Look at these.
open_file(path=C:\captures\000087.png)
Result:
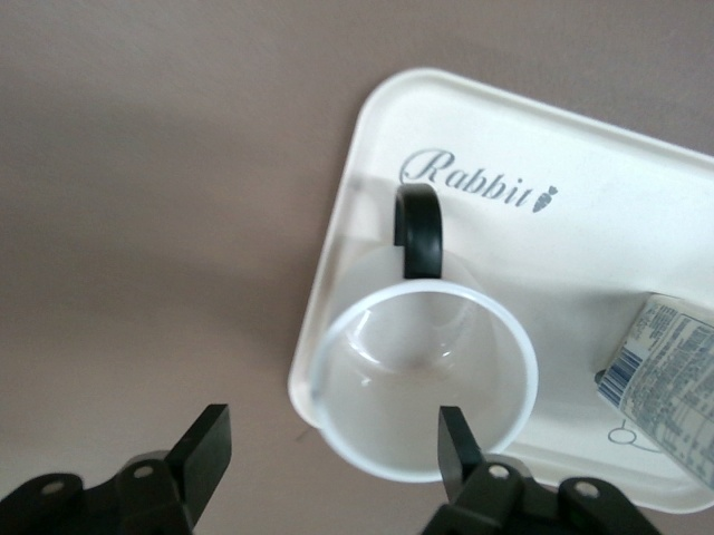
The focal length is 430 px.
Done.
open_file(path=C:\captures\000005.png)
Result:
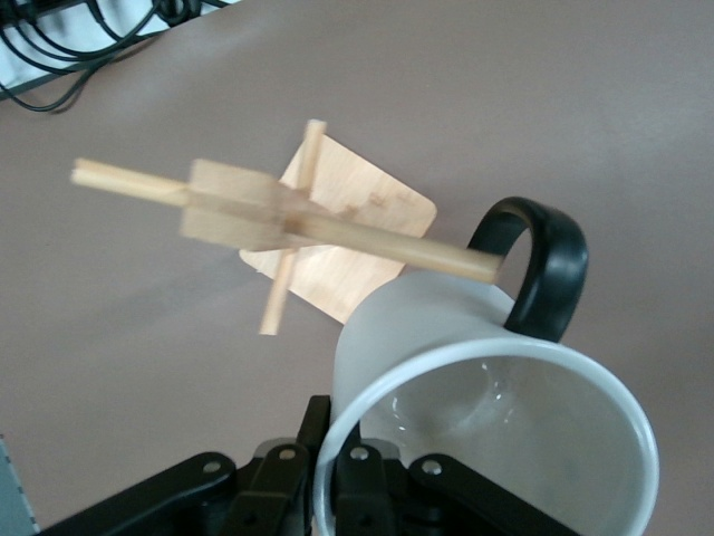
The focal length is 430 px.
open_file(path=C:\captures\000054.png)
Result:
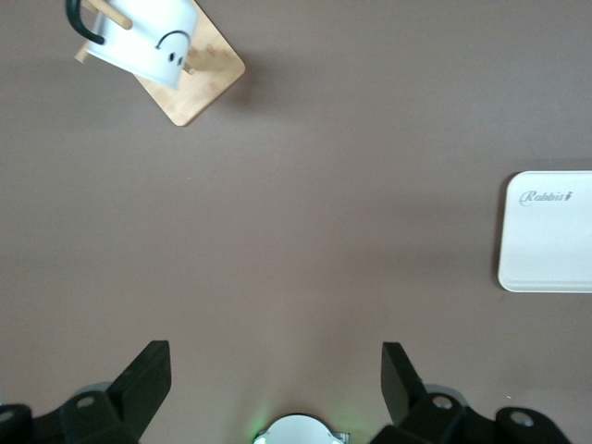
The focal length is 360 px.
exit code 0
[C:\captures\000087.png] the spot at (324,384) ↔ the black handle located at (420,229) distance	0.078 meters
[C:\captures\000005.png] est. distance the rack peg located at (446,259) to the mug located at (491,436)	0.085 meters
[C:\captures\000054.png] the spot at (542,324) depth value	0.675 meters
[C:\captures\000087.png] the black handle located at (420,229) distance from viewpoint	0.174 meters
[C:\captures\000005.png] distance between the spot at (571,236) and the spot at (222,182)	0.105 meters
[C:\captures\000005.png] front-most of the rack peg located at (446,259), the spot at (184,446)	the rack peg located at (446,259)
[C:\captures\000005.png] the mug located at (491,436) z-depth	0.180 meters
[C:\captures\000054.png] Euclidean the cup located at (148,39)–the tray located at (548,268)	0.724 meters
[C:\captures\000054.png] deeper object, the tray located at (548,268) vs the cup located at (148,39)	the tray
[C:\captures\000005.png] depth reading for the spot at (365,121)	0.466 meters
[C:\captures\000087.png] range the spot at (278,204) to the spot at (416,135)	0.086 meters
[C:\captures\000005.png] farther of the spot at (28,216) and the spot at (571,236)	the spot at (28,216)
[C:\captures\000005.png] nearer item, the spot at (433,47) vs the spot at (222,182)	the spot at (222,182)
